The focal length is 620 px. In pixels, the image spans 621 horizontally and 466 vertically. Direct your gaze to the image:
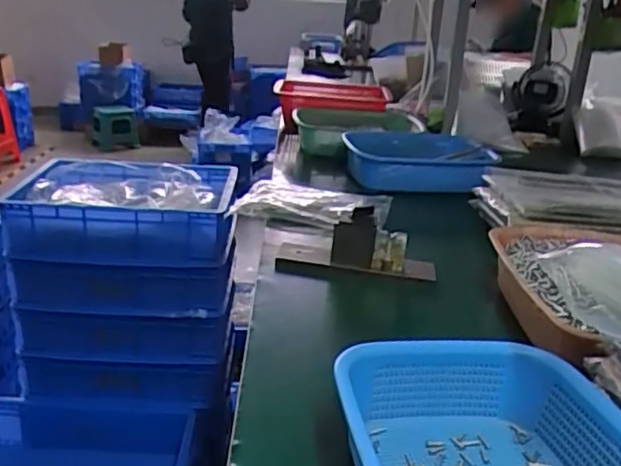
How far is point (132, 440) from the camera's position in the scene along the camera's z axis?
1227mm

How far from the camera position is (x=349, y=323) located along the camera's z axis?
70.9 cm

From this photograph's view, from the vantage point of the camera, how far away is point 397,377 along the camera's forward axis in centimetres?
53.1

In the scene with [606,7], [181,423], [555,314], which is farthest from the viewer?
[606,7]

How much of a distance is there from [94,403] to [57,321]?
18.8 centimetres

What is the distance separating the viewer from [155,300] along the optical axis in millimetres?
1129

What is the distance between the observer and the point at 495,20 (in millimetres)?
2483

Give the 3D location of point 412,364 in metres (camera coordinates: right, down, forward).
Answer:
(0.086, 0.112, 0.531)

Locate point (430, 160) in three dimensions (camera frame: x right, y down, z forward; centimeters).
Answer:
(22.4, -13.6, 116.5)

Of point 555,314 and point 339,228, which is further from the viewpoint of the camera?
point 339,228

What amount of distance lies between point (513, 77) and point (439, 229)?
733 millimetres

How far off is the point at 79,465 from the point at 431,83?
1.28 metres

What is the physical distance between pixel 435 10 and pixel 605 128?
49.8cm

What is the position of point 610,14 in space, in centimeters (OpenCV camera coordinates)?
(65.6, -47.9, 138.0)

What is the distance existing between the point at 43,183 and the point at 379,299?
786 mm

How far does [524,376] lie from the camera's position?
538 millimetres

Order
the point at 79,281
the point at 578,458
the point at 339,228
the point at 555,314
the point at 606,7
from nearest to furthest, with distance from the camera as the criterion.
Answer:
the point at 578,458 < the point at 555,314 < the point at 339,228 < the point at 79,281 < the point at 606,7

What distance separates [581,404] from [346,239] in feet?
1.21

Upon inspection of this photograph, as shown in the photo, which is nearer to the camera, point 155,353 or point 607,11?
point 155,353

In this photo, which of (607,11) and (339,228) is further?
(607,11)

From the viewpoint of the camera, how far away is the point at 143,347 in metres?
1.18

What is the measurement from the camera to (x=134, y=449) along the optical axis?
1.23 meters

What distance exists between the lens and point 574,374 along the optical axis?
1.673 feet
